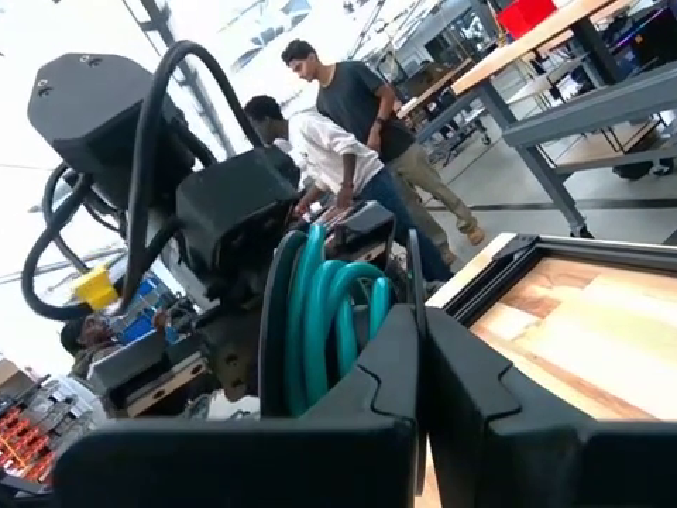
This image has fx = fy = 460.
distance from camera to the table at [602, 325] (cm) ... 44
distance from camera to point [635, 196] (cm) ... 208
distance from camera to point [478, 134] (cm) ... 542
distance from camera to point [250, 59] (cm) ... 495
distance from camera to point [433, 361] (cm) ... 8
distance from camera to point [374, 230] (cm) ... 28
